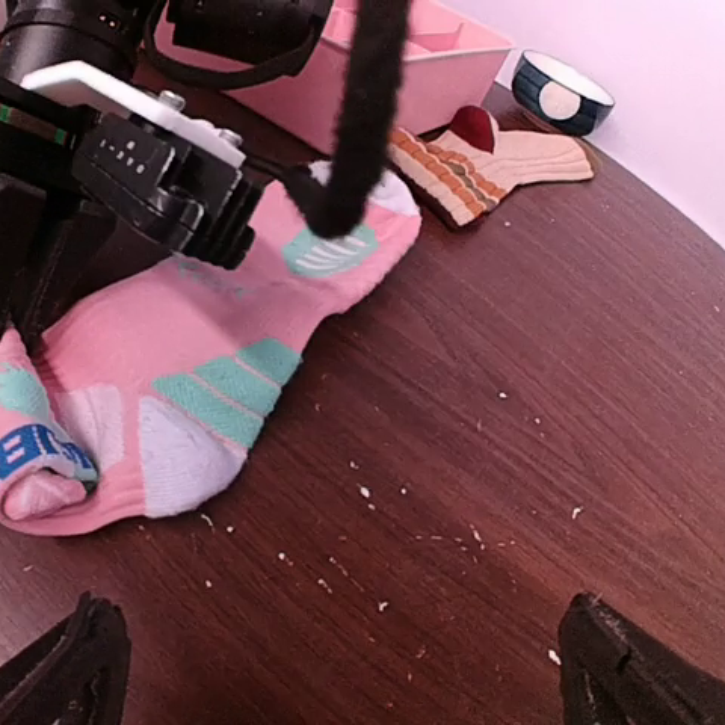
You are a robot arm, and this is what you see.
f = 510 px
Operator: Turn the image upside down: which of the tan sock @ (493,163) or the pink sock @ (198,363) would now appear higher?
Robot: the pink sock
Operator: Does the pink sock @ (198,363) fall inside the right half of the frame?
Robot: no
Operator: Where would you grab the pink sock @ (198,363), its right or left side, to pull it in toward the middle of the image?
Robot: right
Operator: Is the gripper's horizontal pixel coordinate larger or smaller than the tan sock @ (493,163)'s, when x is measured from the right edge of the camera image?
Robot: larger
